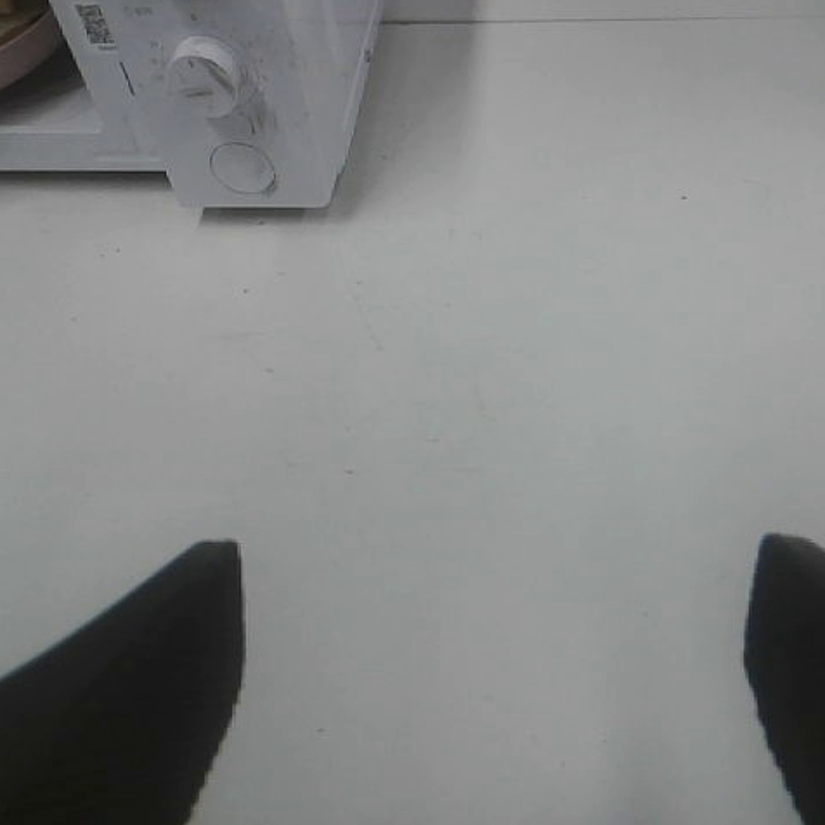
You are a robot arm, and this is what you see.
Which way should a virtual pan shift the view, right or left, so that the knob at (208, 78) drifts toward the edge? right
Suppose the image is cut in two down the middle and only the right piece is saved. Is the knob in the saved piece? no
